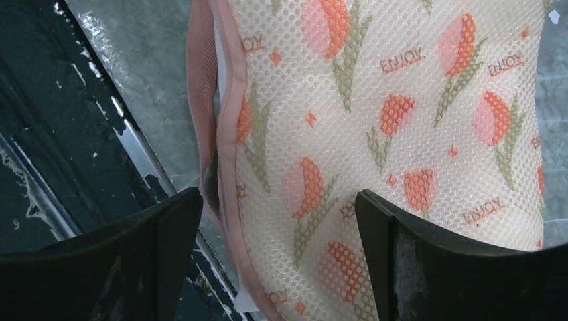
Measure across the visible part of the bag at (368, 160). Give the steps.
True size ≈ 19.0 cm
Edges: (200, 160), (540, 160)
Size in the image = 540 - 200 = 340 px
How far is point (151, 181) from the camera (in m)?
0.173
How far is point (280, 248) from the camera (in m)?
0.138
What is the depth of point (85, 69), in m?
0.155
